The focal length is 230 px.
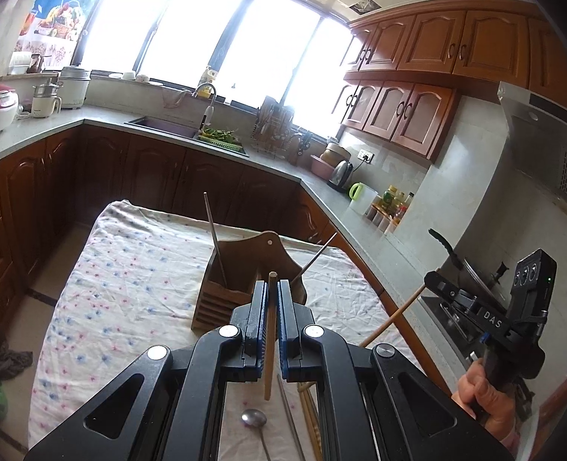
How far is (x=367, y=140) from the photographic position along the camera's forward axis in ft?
5.733

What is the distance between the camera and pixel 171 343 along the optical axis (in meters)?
0.292

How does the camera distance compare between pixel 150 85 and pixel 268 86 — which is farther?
pixel 268 86

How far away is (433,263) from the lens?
83.9cm

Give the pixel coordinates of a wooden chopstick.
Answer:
[268, 357]

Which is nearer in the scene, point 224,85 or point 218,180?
point 218,180

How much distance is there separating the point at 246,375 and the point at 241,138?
177.9 centimetres

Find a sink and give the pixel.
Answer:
(168, 126)

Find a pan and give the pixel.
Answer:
[468, 271]

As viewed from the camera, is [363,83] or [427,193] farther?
[363,83]

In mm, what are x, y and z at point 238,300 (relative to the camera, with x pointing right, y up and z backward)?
(-61, -96, -305)

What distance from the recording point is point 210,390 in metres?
0.048

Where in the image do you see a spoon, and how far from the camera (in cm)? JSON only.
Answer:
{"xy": [254, 419], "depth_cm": 24.2}

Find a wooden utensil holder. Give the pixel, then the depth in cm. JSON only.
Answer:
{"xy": [239, 282], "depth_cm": 35.7}

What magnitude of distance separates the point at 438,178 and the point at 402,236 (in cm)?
33.9

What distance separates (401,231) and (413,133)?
523 millimetres

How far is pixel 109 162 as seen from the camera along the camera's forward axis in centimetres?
102.7

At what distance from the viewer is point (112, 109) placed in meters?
1.229

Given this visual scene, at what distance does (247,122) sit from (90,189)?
122.4 centimetres

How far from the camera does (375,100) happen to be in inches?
50.78

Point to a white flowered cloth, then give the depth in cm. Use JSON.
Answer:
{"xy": [130, 282], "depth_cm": 34.3}

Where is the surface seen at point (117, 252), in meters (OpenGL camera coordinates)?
(-0.334, -0.045, -0.381)

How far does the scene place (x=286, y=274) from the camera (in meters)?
0.361
